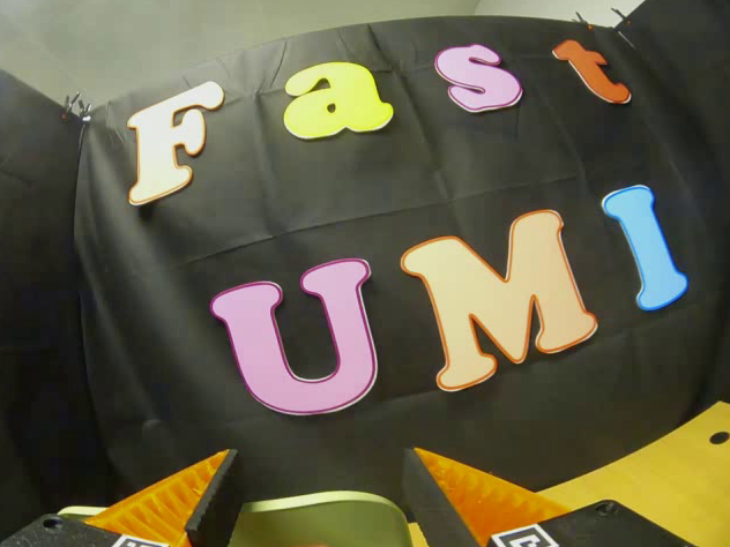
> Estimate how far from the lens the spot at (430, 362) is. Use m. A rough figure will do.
Roughly 0.59m.
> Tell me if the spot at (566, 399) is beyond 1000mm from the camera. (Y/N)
N.
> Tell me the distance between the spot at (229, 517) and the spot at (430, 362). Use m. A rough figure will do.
Roughly 0.52m.
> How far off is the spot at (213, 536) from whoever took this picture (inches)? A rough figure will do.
Roughly 3in.
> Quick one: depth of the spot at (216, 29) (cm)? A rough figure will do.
Roughly 95cm.
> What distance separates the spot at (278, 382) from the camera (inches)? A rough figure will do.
Roughly 23in.
